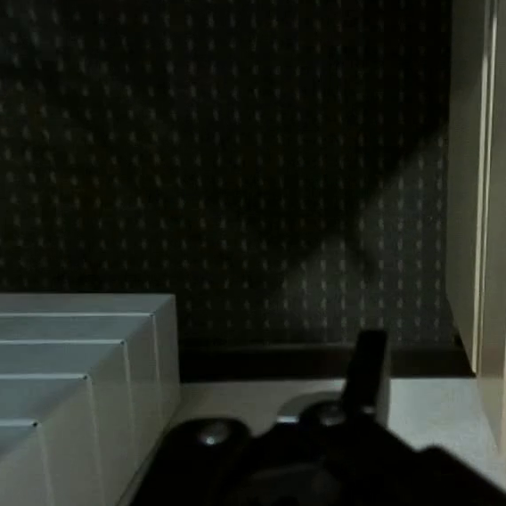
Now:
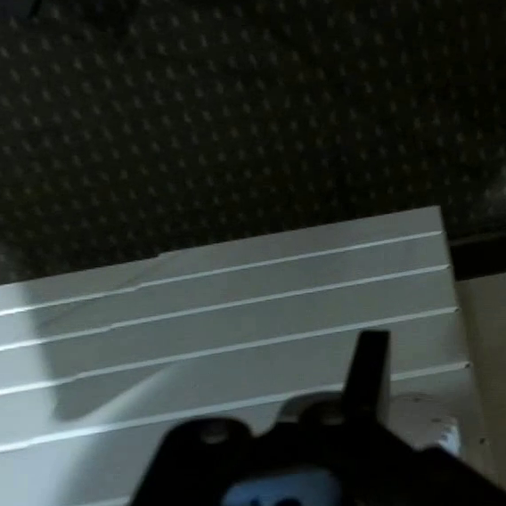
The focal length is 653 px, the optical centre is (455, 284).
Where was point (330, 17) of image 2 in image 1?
[131, 110]
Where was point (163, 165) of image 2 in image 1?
out of view
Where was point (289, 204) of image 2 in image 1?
[59, 279]
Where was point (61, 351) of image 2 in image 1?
out of view
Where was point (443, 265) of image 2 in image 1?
[121, 340]
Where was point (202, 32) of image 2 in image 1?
[0, 99]
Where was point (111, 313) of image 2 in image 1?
out of view
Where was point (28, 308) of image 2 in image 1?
out of view
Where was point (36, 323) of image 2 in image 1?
out of view
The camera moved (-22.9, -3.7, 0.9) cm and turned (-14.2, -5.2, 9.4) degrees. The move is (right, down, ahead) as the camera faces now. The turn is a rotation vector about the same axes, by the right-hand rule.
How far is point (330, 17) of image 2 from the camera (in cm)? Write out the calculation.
Match in image 1: (131, 110)
Lens distortion: small
Corrected for the turn = (131, 110) rotated by (14.2, 5.2, -9.4) degrees = (138, -10)
Parallax in x = 138 - 330 = -192 px
Pixels from centre = 138 - 455 = -317 px
Depth = (focal length * move right - pixels from centre * move ahead) / parallax = (653 * (-22.9) - (-317) * 0.9) / (-192) = (-14953.7 - (-285.3)) / (-192) = -14668.4 / (-192) = 76.4 cm
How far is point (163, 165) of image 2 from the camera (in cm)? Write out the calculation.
Match in image 1: out of view, so can't triangulate
Depth by eye: about 83.3 cm
